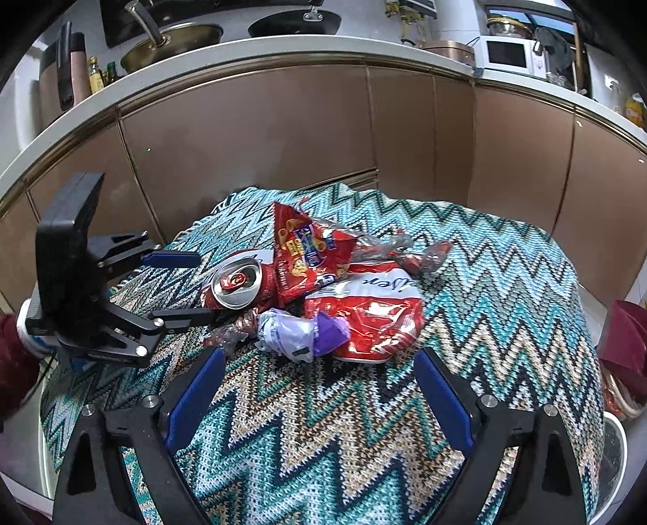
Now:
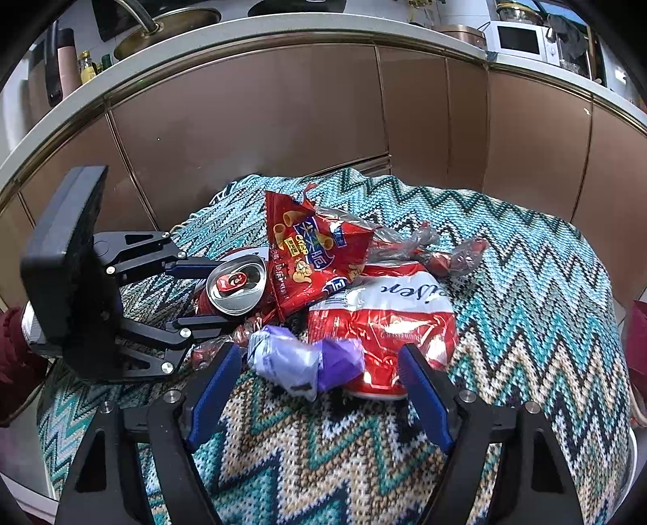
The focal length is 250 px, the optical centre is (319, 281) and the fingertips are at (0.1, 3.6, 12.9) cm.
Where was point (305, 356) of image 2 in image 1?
[305, 326]
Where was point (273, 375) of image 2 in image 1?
[278, 344]
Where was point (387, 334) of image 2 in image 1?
[367, 314]
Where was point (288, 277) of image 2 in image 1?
[288, 271]
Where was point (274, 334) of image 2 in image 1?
[278, 314]
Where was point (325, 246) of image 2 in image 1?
[319, 248]
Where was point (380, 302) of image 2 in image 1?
[362, 291]
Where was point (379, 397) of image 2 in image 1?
[362, 361]
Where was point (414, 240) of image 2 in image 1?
[390, 244]
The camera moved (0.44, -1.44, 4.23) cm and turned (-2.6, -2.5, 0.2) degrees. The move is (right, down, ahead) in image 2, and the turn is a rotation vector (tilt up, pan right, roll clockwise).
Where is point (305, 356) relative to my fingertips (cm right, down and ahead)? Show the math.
In image 1: (305, 326)
Lens distortion: small
Without the rotation = (305, 326) rotated by (2.6, 2.5, -0.2) degrees = (316, 314)
Disparity in y = 314 - 356 = -42 px
Pixels from centre = 314 - 281 = 33 px
Depth = (focal length * move down - pixels from centre * move ahead) / disparity = (250 * (-1.44) - 33 * 4.23) / (-42) = (-360 - 139.59) / (-42) = -499.59 / (-42) = 11.9 cm
Right of the camera = (x - centre x) * depth / focal length = (305 - 319) * 11.9 / 250 = -0.7 cm
Down from the camera = (y - centre y) * depth / focal length = (356 - 281) * 11.9 / 250 = 3.6 cm
Offset = (right, down, depth) - fingertips = (-0.7, 3.6, 11.9) - (0.1, 3.6, 12.9) = (-0.8, 0.0, -1.0) cm
Would the fingertips close on that exact spot? yes
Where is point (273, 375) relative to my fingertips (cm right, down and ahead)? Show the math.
In image 1: (278, 344)
Lens distortion: too large to triangulate
Estimated depth ≈ 12.4 cm
Right of the camera ≈ -2.5 cm
Down from the camera ≈ 5.0 cm
Offset = (right, down, depth) - fingertips = (-2.5, 5.0, 12.4) - (0.1, 3.6, 12.9) = (-2.6, 1.4, -0.5) cm
Would the fingertips close on that exact spot? maybe
